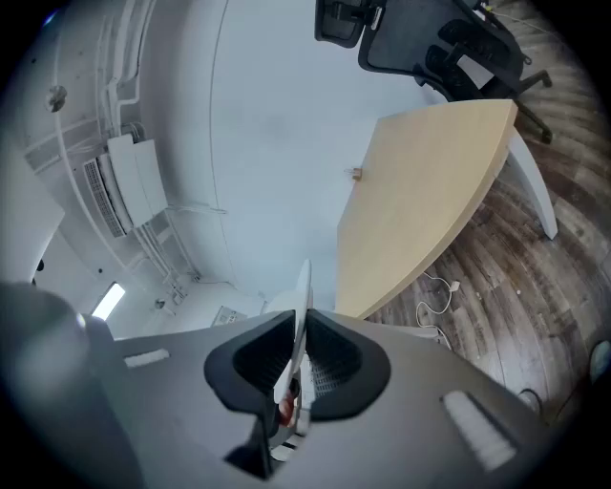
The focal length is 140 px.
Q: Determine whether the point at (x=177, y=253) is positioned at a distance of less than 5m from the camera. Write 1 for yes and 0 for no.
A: 1
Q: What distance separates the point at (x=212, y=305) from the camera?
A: about 245.1cm
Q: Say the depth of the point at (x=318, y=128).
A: about 92.7cm
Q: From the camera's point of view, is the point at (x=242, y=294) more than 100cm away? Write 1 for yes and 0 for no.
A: 1
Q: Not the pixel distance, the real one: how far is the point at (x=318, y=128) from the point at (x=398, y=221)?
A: about 94.5cm
